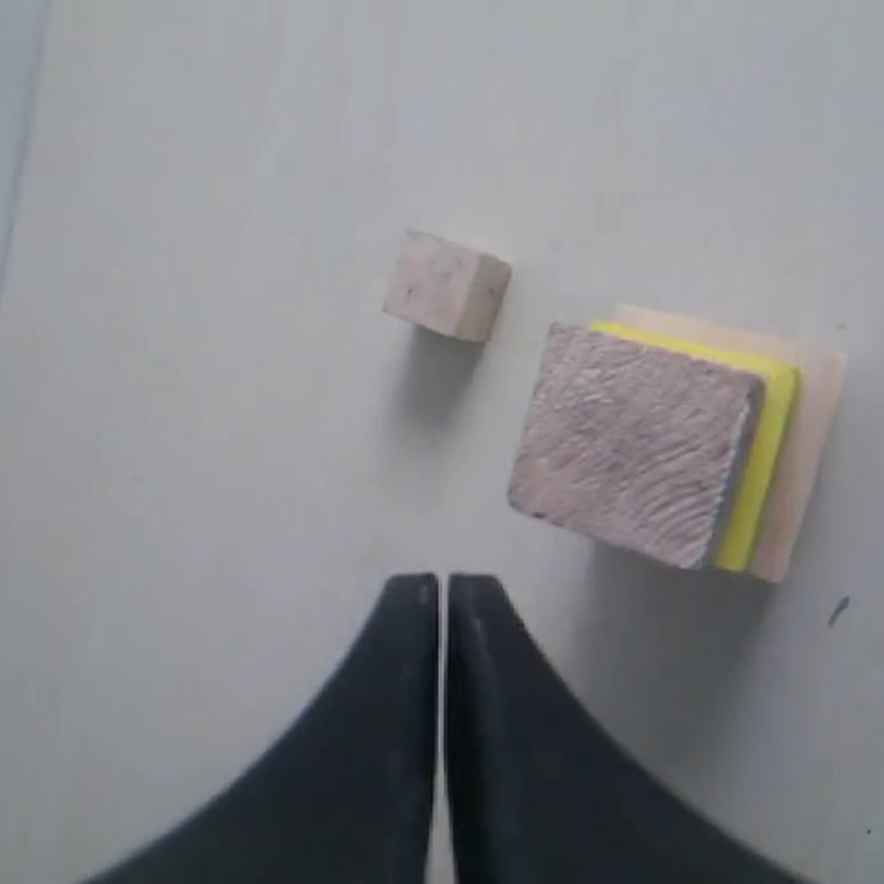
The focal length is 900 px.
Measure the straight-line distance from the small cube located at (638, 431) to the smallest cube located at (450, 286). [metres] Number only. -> 0.195
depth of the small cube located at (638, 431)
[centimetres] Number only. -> 21.2
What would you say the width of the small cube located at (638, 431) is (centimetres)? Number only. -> 5.0
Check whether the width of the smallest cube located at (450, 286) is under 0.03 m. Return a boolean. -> false
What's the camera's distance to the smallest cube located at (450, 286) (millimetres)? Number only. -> 394
